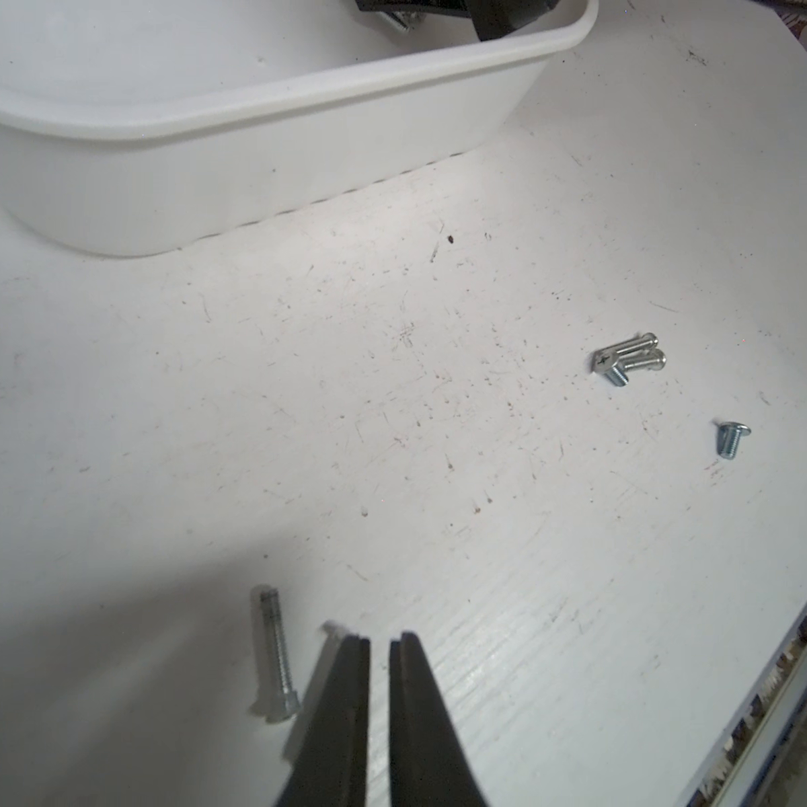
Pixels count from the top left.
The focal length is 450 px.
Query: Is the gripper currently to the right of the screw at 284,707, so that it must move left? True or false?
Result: True.
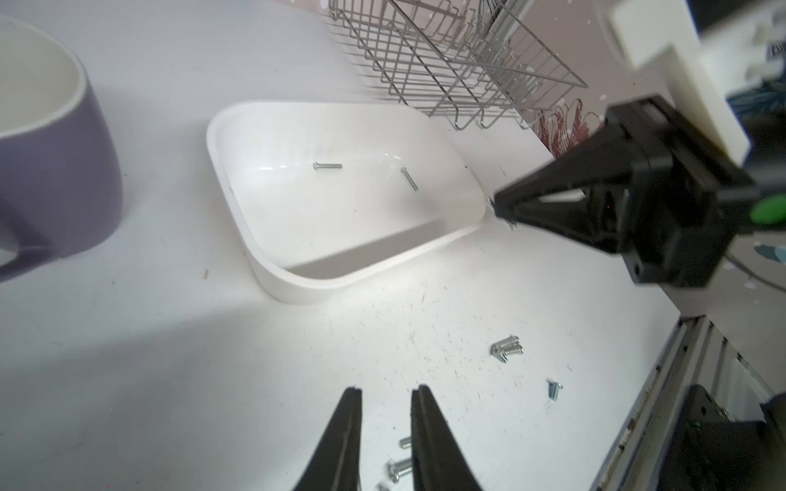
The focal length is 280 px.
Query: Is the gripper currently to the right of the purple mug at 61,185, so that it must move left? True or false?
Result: True.
